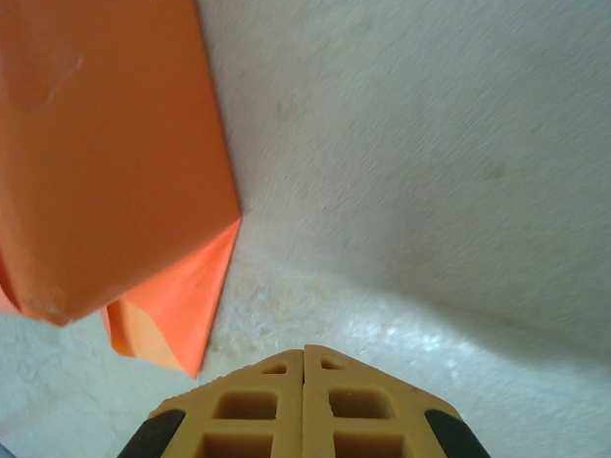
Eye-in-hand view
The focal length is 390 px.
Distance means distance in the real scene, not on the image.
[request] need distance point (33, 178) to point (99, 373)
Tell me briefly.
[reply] They're about 20.1 cm apart.
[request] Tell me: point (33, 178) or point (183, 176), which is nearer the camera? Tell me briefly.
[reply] Point (33, 178).
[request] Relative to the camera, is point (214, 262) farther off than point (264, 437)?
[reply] Yep.
